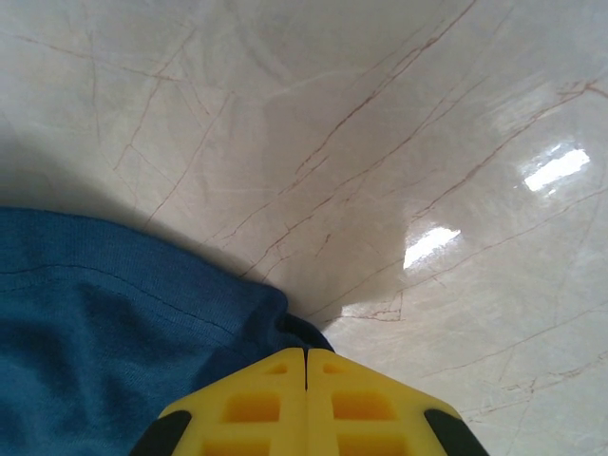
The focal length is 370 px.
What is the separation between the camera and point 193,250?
0.321ft

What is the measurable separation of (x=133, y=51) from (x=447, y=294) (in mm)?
90

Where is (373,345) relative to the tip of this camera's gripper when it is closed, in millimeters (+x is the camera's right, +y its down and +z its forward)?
(20, -2, 13)

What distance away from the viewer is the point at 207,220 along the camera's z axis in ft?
0.30

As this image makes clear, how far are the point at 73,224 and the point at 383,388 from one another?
7.8 cm

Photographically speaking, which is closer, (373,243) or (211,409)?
(211,409)

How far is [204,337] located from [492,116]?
3.23 inches

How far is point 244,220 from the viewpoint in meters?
0.09

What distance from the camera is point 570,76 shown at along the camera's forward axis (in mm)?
65

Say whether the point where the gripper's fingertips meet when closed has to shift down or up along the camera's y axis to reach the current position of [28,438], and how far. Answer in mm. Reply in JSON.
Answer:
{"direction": "down", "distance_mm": 29}

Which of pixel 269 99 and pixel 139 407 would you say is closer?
pixel 269 99

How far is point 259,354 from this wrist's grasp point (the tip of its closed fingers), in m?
0.01

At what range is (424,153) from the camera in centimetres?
7.6

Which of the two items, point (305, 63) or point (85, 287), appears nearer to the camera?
point (305, 63)

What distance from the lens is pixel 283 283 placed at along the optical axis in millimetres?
99

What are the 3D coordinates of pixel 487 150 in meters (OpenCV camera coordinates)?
(0.038, -0.016, 0.074)

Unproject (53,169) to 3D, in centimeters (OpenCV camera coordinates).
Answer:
(-6.1, -1.5, 9.1)

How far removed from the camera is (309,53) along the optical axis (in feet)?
0.23

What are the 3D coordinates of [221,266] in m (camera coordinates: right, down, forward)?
(-0.021, 0.010, 0.099)

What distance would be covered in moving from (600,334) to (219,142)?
0.10 meters

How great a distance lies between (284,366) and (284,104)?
0.06 meters

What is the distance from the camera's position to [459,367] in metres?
0.11

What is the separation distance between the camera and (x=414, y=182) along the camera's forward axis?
0.08 meters

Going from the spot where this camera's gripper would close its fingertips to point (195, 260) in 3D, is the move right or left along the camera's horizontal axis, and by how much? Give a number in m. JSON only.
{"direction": "left", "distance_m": 0.027}

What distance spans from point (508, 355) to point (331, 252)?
58 mm
